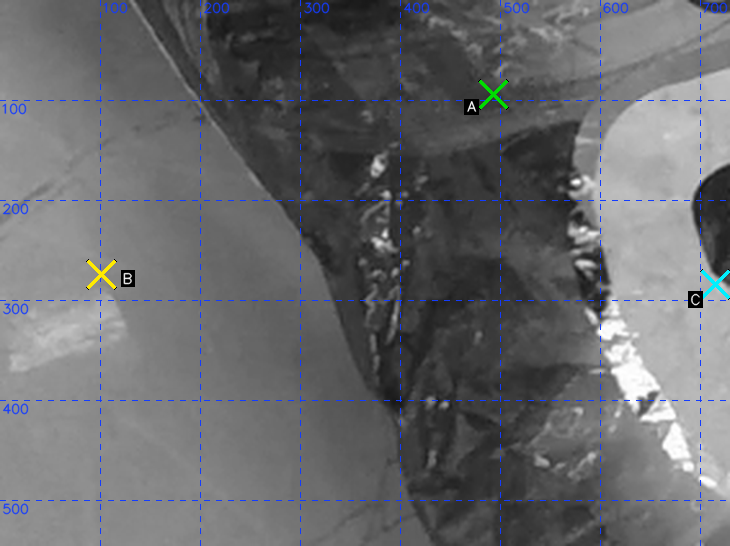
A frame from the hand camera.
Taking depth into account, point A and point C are 2 centimeters apart.
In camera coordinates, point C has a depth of 7 centimeters.
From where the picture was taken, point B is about 9 centimeters away.
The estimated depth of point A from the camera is 7 centimeters.
